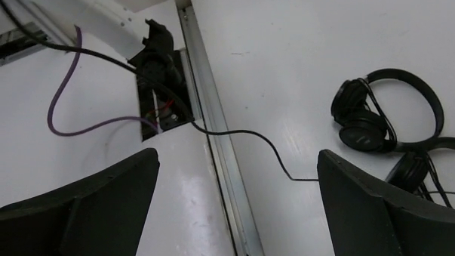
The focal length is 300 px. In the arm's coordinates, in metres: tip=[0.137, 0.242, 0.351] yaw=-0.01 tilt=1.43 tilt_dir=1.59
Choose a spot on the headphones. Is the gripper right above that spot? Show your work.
Headphones: pixel (364, 129)
Spot straight below the gripper: (294, 249)
Gap right in the image ≈ 0.119 m
Gap up in the image ≈ 0.147 m
Image right, in the arm's axes = (cos(yaw), sin(yaw)) = (cos(-0.01), sin(-0.01)) = (1.000, -0.010)
Image up, in the arm's axes = (-sin(yaw), cos(yaw)) = (0.010, 1.000)
Move = gap right · image right + gap up · image up = 0.119 · (1.000, -0.010) + 0.147 · (0.010, 1.000) = (0.120, 0.146) m
Goal = tip + move = (0.137, 0.242) + (0.120, 0.146) = (0.257, 0.388) m
Length of the move = √(0.120² + 0.146²) = 0.189 m
Lined up (within 0.02 m)? 0.189 ≥ 0.02, so no
